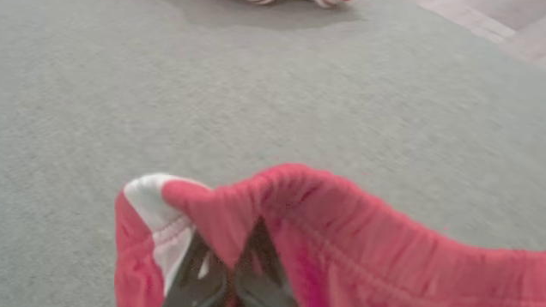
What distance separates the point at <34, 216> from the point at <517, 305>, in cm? 22.7 centimetres
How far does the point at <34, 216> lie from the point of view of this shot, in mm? 217 millimetres
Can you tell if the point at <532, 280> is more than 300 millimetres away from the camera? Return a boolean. false
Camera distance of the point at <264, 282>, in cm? 8.0 centimetres
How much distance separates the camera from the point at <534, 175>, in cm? 25.5 centimetres
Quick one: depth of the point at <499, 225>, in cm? 22.6 centimetres
